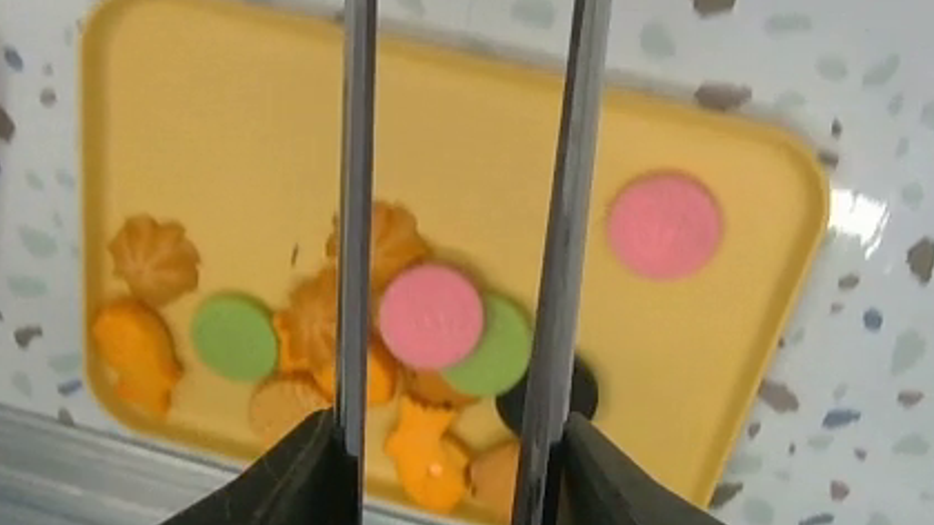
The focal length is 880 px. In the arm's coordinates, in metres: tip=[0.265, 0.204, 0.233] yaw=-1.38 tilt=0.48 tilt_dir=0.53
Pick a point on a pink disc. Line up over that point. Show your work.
Pink disc: pixel (430, 308)
Spot straight below the gripper: (551, 144)
Gap right in the picture ~ -0.048 m
Gap up in the picture ~ -0.067 m
Picture right, in the arm's axes = (cos(yaw), sin(yaw)) = (cos(-1.38), sin(-1.38)) = (0.190, -0.982)
Picture up, in the arm's axes = (-sin(yaw), cos(yaw)) = (0.982, 0.190)
Move = gap right * picture right + gap up * picture up = -0.048 * (0.190, -0.982) + (-0.067) * (0.982, 0.190) = (-0.075, 0.034) m
Target = tip + move = (0.265, 0.204) + (-0.075, 0.034) = (0.190, 0.238) m
Distance to move = sqrt((-0.075)**2 + 0.034**2) = 0.082 m
Lined up before the move (within 0.02 m)? 0.082 >= 0.02, so no
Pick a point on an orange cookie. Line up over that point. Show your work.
Orange cookie: pixel (154, 256)
Spot straight below the gripper: (551, 144)
Gap right in the picture ~ -0.177 m
Gap up in the picture ~ -0.056 m
Picture right, in the arm's axes = (cos(yaw), sin(yaw)) = (cos(-1.38), sin(-1.38)) = (0.190, -0.982)
Picture up, in the arm's axes = (-sin(yaw), cos(yaw)) = (0.982, 0.190)
Move = gap right * picture right + gap up * picture up = -0.177 * (0.190, -0.982) + (-0.056) * (0.982, 0.190) = (-0.089, 0.163) m
Target = tip + move = (0.265, 0.204) + (-0.089, 0.163) = (0.176, 0.367) m
Distance to move = sqrt((-0.089)**2 + 0.163**2) = 0.186 m
Lined up before the move (within 0.02 m)? 0.186 >= 0.02, so no
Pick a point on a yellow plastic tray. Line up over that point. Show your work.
Yellow plastic tray: pixel (207, 90)
Spot straight below the gripper: (551, 144)
Gap right in the picture ~ -0.144 m
Gap up in the picture ~ 0.018 m
Picture right, in the arm's axes = (cos(yaw), sin(yaw)) = (cos(-1.38), sin(-1.38)) = (0.190, -0.982)
Picture up, in the arm's axes = (-sin(yaw), cos(yaw)) = (0.982, 0.190)
Move = gap right * picture right + gap up * picture up = -0.144 * (0.190, -0.982) + 0.018 * (0.982, 0.190) = (-0.010, 0.145) m
Target = tip + move = (0.265, 0.204) + (-0.010, 0.145) = (0.255, 0.349) m
Distance to move = sqrt((-0.010)**2 + 0.145**2) = 0.145 m
Lined up before the move (within 0.02 m)? 0.145 >= 0.02, so no
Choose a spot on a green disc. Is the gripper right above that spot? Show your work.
Green disc: pixel (232, 334)
Spot straight below the gripper: (551, 144)
Gap right in the picture ~ -0.144 m
Gap up in the picture ~ -0.093 m
Picture right, in the arm's axes = (cos(yaw), sin(yaw)) = (cos(-1.38), sin(-1.38)) = (0.190, -0.982)
Picture up, in the arm's axes = (-sin(yaw), cos(yaw)) = (0.982, 0.190)
Move = gap right * picture right + gap up * picture up = -0.144 * (0.190, -0.982) + (-0.093) * (0.982, 0.190) = (-0.119, 0.124) m
Target = tip + move = (0.265, 0.204) + (-0.119, 0.124) = (0.146, 0.328) m
Distance to move = sqrt((-0.119)**2 + 0.124**2) = 0.172 m
Lined up (within 0.02 m)? 0.172 >= 0.02, so no
